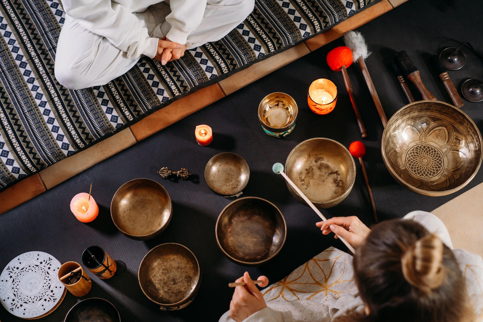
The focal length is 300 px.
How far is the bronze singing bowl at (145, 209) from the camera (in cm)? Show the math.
Edge pixels: (110, 209), (172, 209)
True size ≈ 26.0 cm
Size in the image = 172 - 110 = 62 px
Distance from the camera = focal length × true size / size in the image = 300 × 26.0 / 62 = 125.8 cm
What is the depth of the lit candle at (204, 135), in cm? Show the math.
Edge pixels: (203, 124), (203, 146)
True size ≈ 9.6 cm
Size in the image = 146 - 124 = 22 px
Distance from the camera = focal length × true size / size in the image = 300 × 9.6 / 22 = 130.9 cm
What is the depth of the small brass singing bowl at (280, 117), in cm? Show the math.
Edge pixels: (277, 92), (277, 137)
True size ≈ 20.8 cm
Size in the image = 137 - 92 = 45 px
Distance from the camera = focal length × true size / size in the image = 300 × 20.8 / 45 = 138.7 cm
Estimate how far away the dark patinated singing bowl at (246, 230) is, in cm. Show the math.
Edge pixels: (215, 230), (286, 230)
True size ≈ 28.7 cm
Size in the image = 286 - 215 = 71 px
Distance from the camera = focal length × true size / size in the image = 300 × 28.7 / 71 = 121.3 cm
